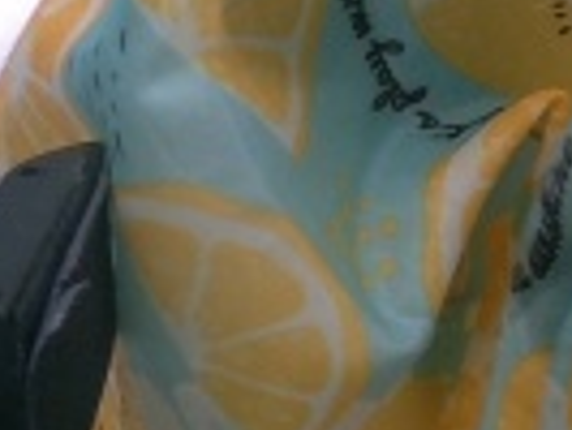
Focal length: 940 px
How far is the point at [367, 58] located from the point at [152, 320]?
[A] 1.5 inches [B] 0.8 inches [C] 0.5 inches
A
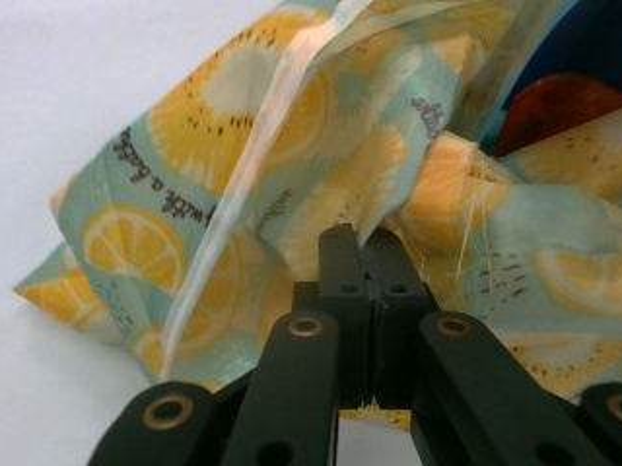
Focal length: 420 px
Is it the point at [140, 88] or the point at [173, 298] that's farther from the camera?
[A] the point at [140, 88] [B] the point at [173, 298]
A
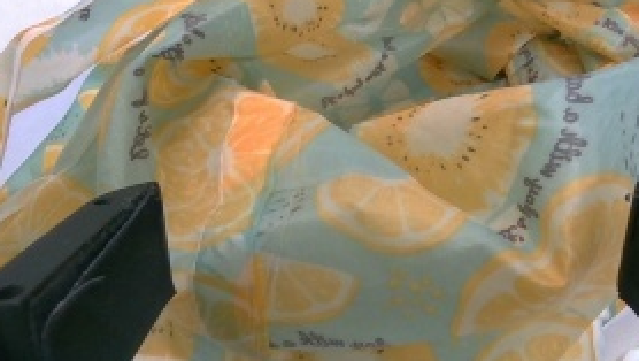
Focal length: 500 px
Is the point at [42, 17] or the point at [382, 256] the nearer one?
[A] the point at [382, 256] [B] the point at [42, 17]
A
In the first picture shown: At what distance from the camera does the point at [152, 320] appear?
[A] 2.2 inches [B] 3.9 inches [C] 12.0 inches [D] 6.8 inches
B
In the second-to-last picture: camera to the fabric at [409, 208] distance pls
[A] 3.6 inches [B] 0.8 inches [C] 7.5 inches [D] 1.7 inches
A
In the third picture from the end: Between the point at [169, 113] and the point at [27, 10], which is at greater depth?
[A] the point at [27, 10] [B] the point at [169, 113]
A
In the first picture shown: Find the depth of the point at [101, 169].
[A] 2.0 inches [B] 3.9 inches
B
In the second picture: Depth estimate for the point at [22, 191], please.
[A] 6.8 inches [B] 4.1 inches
A
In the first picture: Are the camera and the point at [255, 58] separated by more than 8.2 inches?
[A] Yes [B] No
B
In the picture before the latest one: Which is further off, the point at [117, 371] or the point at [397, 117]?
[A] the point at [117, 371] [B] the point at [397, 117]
A
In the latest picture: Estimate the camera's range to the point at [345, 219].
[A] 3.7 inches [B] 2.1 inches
A
